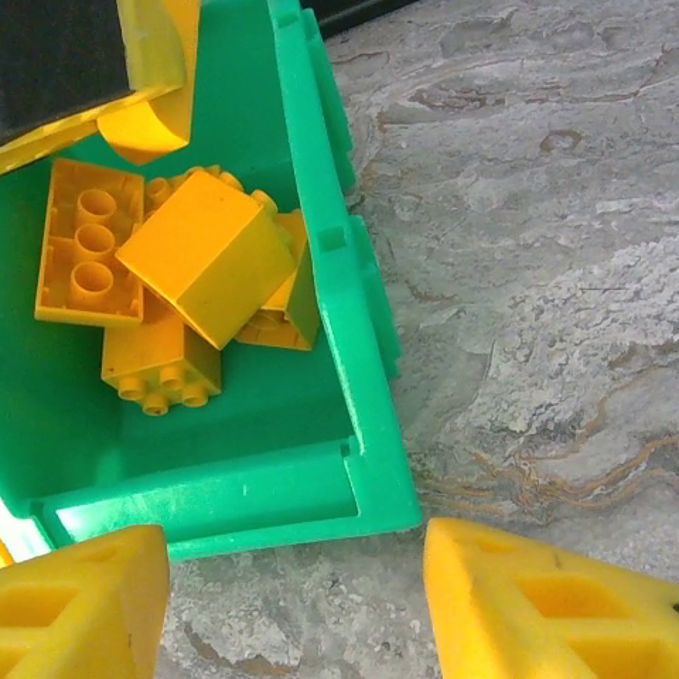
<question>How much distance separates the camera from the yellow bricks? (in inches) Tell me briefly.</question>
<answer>6 in.</answer>
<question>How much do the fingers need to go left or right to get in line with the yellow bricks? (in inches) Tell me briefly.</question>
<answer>Estimate: 1 in to the left.</answer>
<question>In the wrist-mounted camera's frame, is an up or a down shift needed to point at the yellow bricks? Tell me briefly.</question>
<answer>Up, toward the yellow bricks.</answer>
